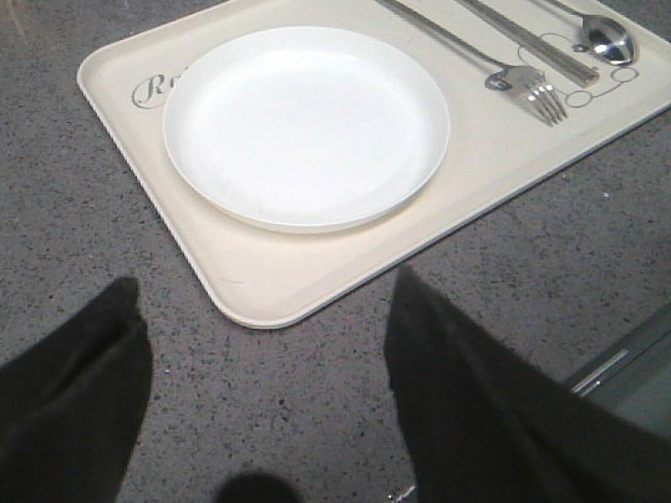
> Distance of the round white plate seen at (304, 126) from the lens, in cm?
40.7
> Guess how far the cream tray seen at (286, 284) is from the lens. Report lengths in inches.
13.0
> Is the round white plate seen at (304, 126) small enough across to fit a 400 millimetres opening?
yes
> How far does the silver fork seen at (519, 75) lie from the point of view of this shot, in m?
0.429
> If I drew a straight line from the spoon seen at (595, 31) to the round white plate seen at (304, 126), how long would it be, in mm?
235
